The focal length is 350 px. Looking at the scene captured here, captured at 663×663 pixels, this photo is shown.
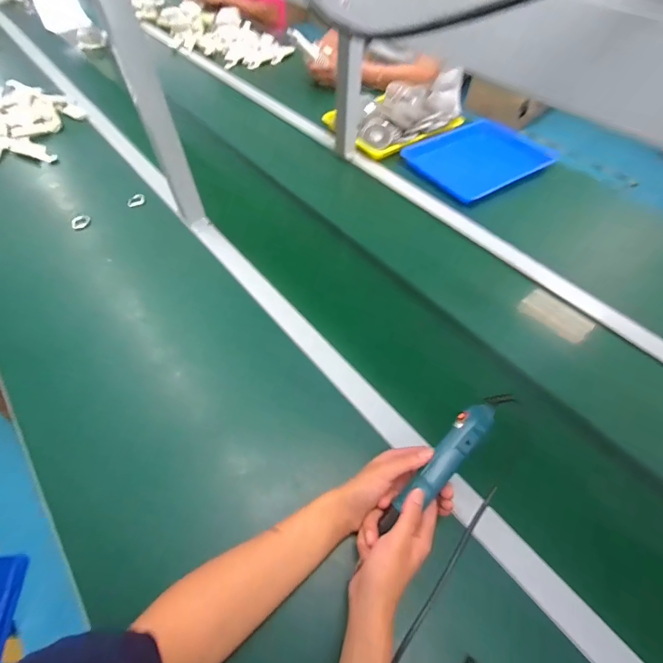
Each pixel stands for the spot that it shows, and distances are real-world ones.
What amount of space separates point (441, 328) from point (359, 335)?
16.9cm

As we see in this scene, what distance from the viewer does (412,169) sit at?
919 mm

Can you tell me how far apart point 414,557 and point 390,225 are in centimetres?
83.4

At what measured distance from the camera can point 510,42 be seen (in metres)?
0.178

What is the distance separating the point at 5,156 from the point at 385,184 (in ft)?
3.187

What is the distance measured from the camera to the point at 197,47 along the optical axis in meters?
1.294

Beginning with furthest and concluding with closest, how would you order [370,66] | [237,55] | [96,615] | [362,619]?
[237,55] > [370,66] > [96,615] > [362,619]

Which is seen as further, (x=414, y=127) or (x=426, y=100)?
(x=426, y=100)

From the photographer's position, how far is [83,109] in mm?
1037

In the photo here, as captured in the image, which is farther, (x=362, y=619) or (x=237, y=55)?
(x=237, y=55)

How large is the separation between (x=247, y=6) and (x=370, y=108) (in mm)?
1214

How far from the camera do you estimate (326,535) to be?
1.325ft

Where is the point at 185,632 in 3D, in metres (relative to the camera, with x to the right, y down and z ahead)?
(-0.137, 0.283, 0.332)

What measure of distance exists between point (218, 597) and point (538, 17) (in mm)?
496

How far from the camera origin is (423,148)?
35.71 inches

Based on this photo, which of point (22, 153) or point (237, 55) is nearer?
point (22, 153)

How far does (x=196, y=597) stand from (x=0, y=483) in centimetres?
114.6

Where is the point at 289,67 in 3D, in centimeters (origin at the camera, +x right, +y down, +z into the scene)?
(-14.9, -93.7, 125.1)

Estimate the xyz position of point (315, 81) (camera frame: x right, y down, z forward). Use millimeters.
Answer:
(-52, -805, 1136)

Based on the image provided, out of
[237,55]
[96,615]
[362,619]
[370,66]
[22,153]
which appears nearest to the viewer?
[362,619]

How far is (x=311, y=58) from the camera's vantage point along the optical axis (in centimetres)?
108.9

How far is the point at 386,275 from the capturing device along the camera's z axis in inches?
26.97

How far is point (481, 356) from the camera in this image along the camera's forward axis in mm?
549
